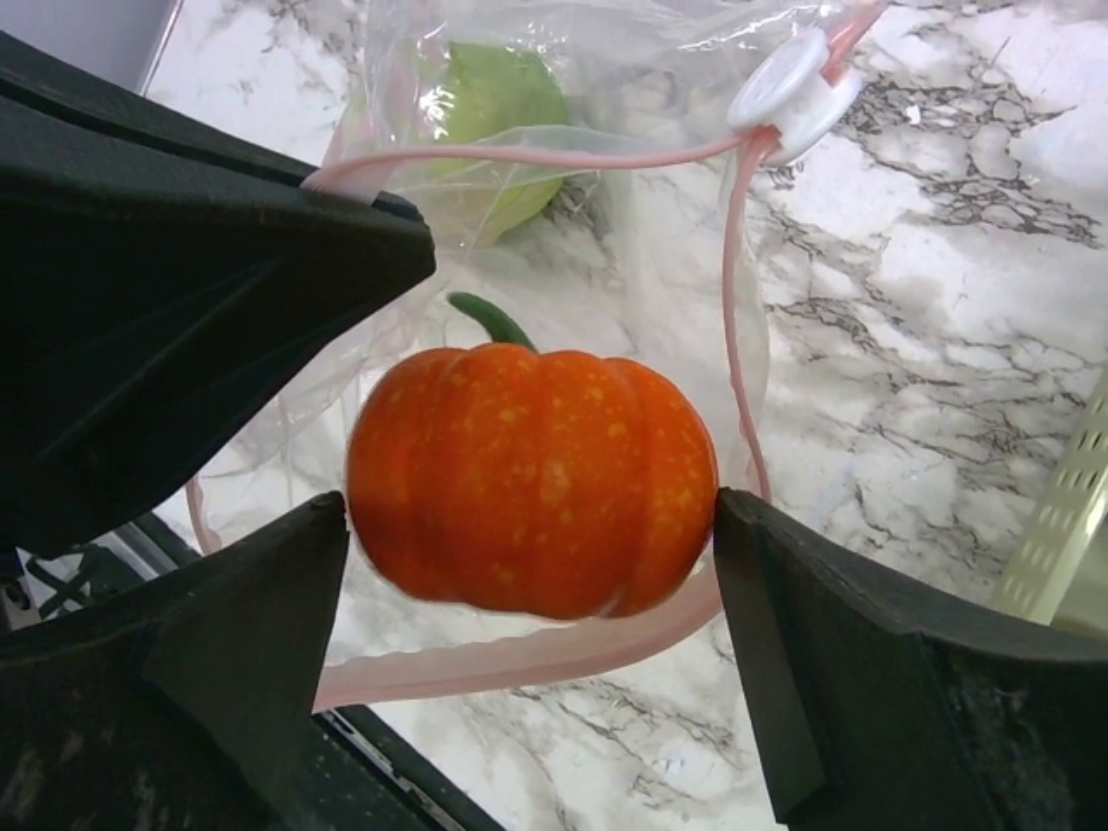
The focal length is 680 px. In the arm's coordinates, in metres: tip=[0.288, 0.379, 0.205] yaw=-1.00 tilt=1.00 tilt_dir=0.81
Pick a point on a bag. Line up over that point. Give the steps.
Bag: at (528, 229)
Going straight down, the gripper lands at: (532, 509)
Gap right in the picture ≈ -0.080 m
Gap up in the picture ≈ 0.140 m
Picture right, in the arm's axes = (cos(yaw), sin(yaw)) = (cos(-1.00), sin(-1.00)) = (0.540, -0.841)
Picture up, in the arm's axes = (-sin(yaw), cos(yaw)) = (0.841, 0.540)
Move = gap right × picture right + gap up × picture up = -0.080 × (0.540, -0.841) + 0.140 × (0.841, 0.540) = (0.075, 0.143) m
Goal = tip + move = (0.288, 0.379) + (0.075, 0.143) = (0.363, 0.522) m
Length of the move = √(0.075² + 0.143²) = 0.161 m
Lined up before the move (within 0.02 m)? 0.161 ≥ 0.02, so no
